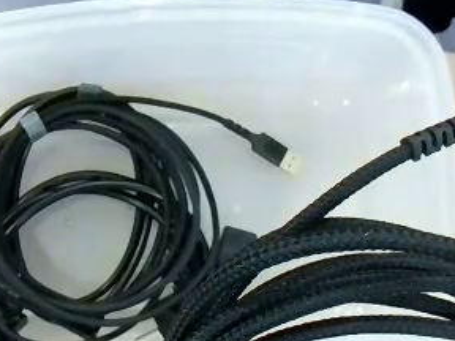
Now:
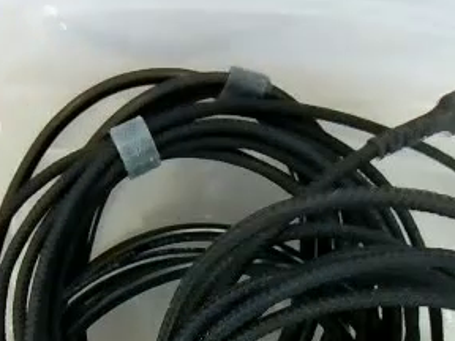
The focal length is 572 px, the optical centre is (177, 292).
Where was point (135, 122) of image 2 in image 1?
[32, 113]
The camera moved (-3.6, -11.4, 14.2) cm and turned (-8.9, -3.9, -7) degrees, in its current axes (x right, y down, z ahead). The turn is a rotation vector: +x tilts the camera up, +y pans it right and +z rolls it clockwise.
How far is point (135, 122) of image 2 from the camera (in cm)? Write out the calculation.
Match in image 1: (32, 113)
Lens distortion: too large to triangulate
Depth by eye ≈ 16.1 cm
